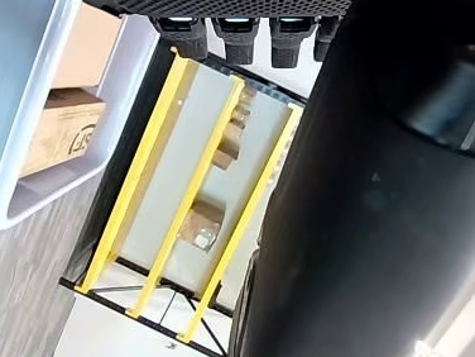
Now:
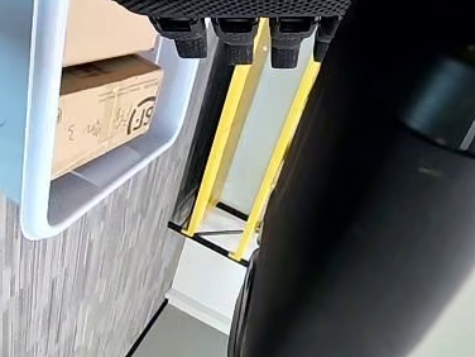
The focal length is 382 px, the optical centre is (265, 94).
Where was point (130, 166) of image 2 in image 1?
[65, 183]
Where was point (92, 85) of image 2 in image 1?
[54, 106]
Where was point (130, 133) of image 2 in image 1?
[70, 153]
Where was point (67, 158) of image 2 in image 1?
[22, 166]
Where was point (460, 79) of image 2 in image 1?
on the gripper
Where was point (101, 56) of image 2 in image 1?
[60, 84]
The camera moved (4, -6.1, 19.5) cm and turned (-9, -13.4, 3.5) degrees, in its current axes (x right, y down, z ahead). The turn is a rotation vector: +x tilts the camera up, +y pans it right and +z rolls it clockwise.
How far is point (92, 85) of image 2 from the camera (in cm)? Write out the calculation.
In image 1: (54, 106)
Lens distortion: small
Corrected for the turn = (54, 106) rotated by (9, 13.4, -3.5) degrees = (158, 56)
Disparity in x = 158 − 92 = 66 px
Pixels from centre = 158 − 265 = -107 px
Depth = (focal length × move right − pixels from centre × move ahead) ÷ disparity = (382 × 4 − (-107) × 19.5) ÷ 66 = (1528 − (-2086.5)) ÷ 66 = 3614.5 ÷ 66 = 54.8 cm
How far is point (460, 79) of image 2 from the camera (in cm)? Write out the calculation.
In image 1: it moves with the camera, so can't triangulate
Depth by eye ≈ 4.8 cm
